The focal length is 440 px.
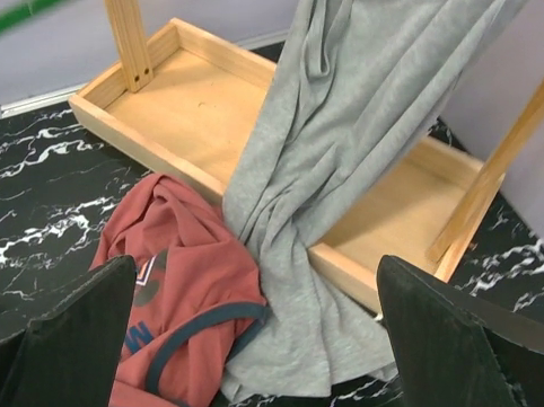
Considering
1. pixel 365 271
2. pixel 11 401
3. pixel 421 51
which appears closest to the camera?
pixel 11 401

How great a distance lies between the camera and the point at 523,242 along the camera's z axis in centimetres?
57.6

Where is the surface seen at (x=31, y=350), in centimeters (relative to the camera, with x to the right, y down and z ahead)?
(-4.5, 2.7, 8.0)

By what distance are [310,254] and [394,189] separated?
175mm

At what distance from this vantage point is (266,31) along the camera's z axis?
855 mm

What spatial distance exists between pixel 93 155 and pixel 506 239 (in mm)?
588

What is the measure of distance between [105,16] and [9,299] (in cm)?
46.8

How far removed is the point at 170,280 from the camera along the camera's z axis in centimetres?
45.7

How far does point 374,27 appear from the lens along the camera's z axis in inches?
16.50

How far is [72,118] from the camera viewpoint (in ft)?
2.265

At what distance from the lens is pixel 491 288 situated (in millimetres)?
542

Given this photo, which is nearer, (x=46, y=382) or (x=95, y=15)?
(x=46, y=382)

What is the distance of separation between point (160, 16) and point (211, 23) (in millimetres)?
94

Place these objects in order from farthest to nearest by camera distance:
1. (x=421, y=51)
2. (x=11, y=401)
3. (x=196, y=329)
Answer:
(x=196, y=329) > (x=421, y=51) > (x=11, y=401)

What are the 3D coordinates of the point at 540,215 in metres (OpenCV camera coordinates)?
(0.341, 0.016, 0.566)

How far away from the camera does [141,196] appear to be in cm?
53.7

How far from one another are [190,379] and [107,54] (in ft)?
1.943

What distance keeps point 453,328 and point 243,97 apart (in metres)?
0.647

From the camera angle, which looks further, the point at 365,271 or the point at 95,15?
the point at 95,15

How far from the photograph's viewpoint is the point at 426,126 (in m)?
0.364

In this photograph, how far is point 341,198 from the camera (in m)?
0.454

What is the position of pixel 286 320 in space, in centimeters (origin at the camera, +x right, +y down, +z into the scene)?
(1.5, 12.9, 48.5)
